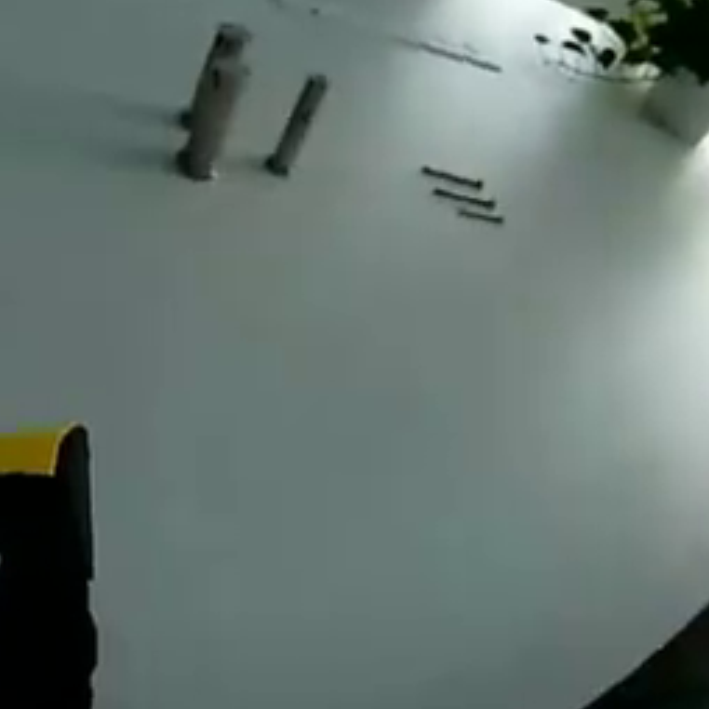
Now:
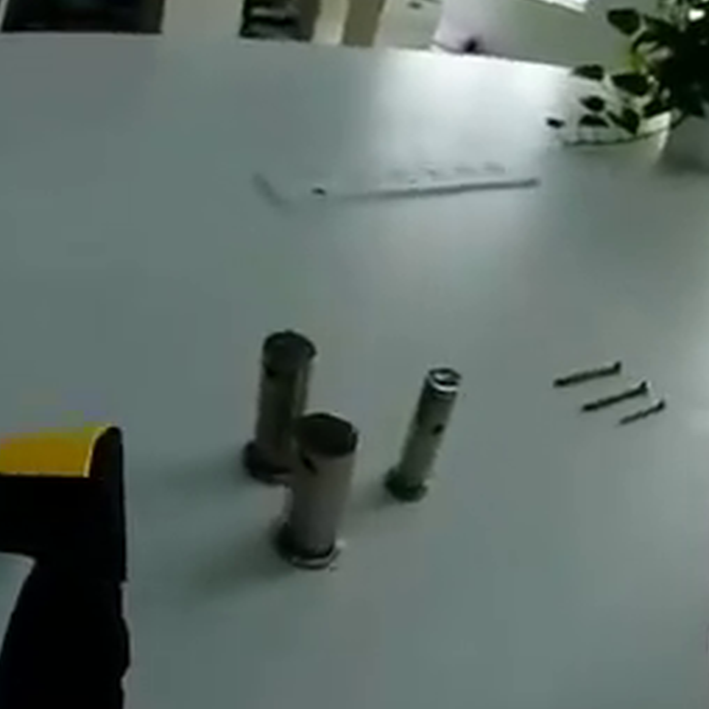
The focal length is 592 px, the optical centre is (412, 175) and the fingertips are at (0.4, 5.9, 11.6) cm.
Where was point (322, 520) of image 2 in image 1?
[205, 154]
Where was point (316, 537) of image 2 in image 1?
[199, 164]
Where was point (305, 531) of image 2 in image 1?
[194, 158]
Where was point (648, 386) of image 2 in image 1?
[496, 205]
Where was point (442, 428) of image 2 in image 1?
[312, 120]
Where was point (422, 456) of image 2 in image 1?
[292, 142]
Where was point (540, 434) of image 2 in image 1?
[393, 190]
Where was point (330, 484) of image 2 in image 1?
[215, 134]
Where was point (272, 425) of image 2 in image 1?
[198, 97]
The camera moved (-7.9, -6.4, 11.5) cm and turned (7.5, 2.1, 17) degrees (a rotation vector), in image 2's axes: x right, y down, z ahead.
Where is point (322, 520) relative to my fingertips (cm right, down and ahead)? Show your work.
Match in image 1: (205, 154)
Lens distortion: too large to triangulate
Depth ≈ 16.9 cm
Right of the camera ≈ -3.0 cm
Down from the camera ≈ 11.3 cm
Offset = (right, down, depth) - fingertips = (-3.0, 11.3, 16.9) - (0.4, 5.9, 11.6) = (-3.4, 5.4, 5.3) cm
Between the fingers? no
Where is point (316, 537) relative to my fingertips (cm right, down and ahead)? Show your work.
Match in image 1: (199, 164)
Lens distortion: too large to triangulate
Depth ≈ 17.3 cm
Right of the camera ≈ -3.3 cm
Down from the camera ≈ 12.4 cm
Offset = (right, down, depth) - fingertips = (-3.3, 12.4, 17.3) - (0.4, 5.9, 11.6) = (-3.7, 6.5, 5.7) cm
Between the fingers? no
